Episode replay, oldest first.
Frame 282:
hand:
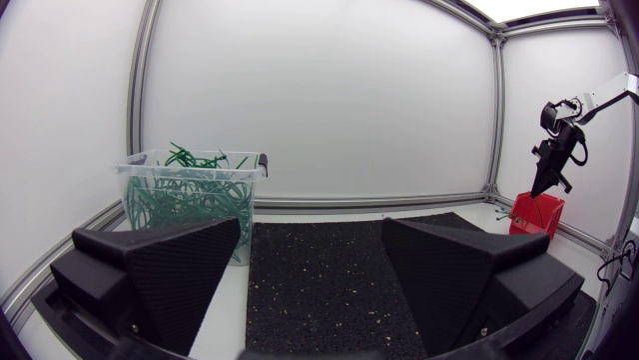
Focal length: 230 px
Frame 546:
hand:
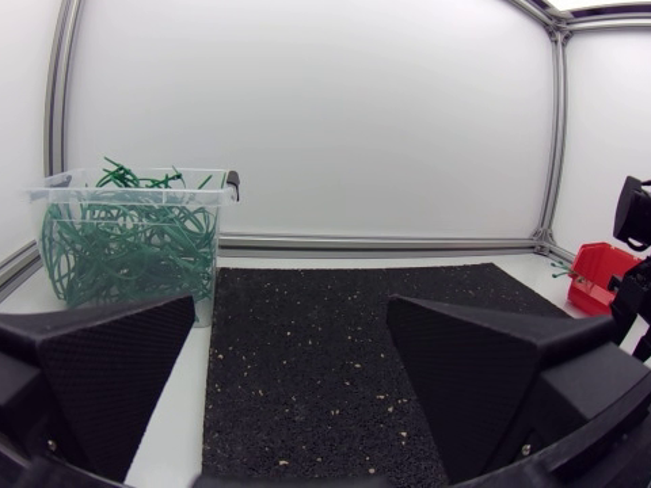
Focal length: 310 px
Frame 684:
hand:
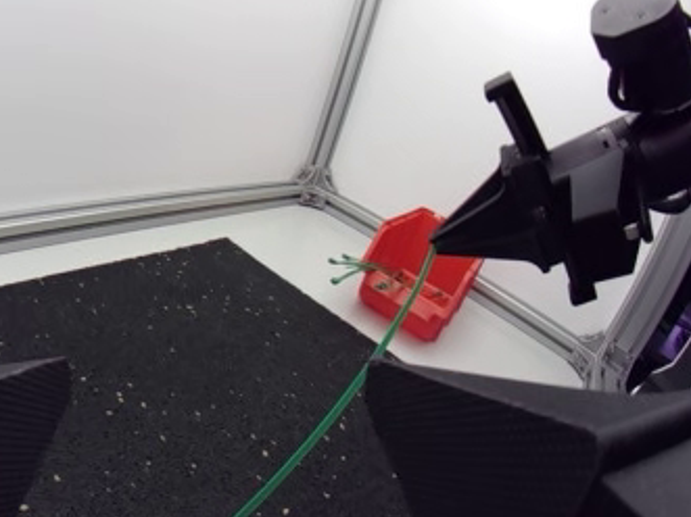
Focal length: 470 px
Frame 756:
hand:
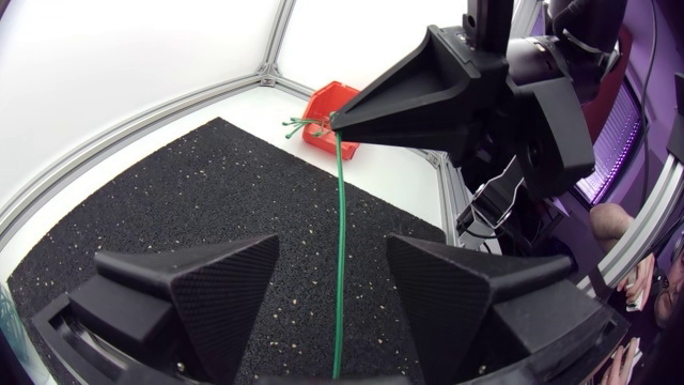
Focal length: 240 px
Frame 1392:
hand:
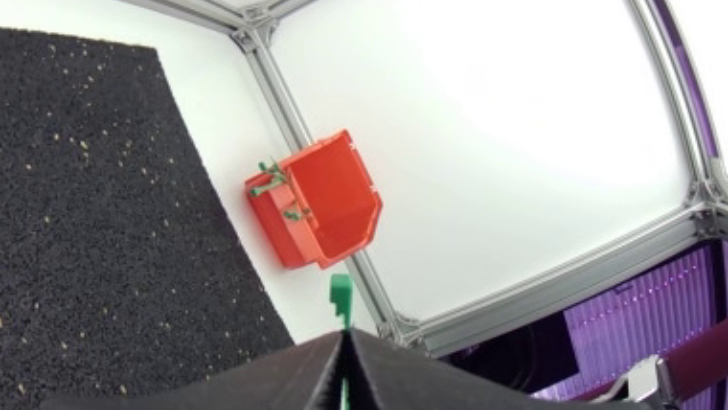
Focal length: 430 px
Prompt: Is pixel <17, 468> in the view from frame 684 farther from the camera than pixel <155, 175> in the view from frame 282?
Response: no

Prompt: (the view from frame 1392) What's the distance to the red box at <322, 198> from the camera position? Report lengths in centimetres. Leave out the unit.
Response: 73.5

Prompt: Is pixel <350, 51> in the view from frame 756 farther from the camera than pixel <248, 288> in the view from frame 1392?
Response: yes

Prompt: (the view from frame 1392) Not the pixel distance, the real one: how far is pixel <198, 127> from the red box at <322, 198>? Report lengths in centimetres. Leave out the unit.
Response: 27.9

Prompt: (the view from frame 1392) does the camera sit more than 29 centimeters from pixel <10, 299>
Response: no

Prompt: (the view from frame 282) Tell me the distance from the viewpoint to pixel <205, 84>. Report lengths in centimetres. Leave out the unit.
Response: 54.1

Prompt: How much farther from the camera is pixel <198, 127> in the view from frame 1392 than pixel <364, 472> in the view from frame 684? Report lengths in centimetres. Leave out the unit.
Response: 11.2

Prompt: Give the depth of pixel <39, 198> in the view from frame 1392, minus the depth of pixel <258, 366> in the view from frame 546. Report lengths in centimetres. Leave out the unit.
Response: -6.0

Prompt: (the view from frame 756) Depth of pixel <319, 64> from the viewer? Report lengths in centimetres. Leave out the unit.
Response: 77.9

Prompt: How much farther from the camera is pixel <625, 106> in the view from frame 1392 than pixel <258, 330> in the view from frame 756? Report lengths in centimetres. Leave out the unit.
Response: 51.3

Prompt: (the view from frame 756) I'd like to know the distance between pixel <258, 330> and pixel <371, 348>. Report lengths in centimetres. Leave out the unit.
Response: 14.1

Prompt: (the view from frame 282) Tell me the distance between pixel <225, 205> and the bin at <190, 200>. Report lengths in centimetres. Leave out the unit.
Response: 5.7

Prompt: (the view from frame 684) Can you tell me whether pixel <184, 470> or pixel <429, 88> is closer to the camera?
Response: pixel <184, 470>

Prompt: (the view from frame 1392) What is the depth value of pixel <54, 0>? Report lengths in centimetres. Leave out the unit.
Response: 31.1

